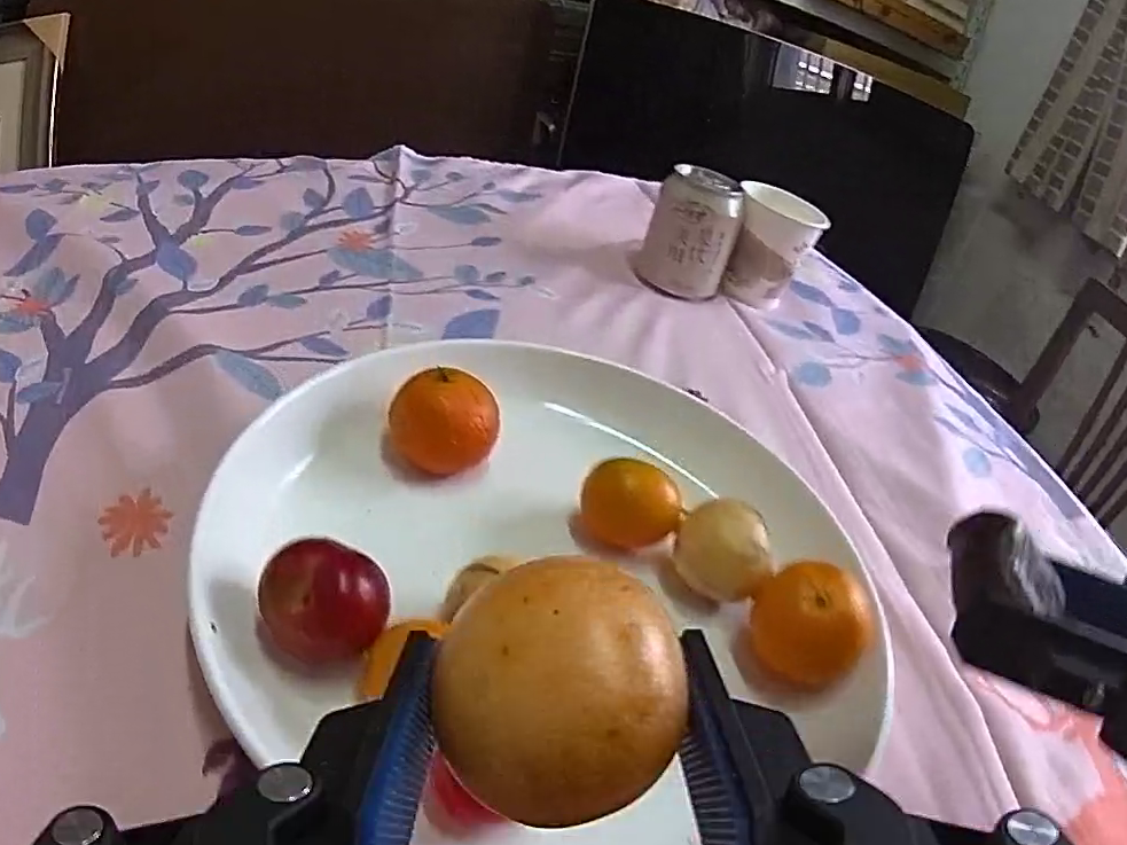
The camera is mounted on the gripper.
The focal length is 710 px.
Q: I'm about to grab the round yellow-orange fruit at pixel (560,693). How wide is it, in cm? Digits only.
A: 3.9
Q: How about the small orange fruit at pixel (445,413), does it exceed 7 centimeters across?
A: No
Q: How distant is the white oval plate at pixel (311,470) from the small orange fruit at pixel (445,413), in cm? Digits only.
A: 5.7
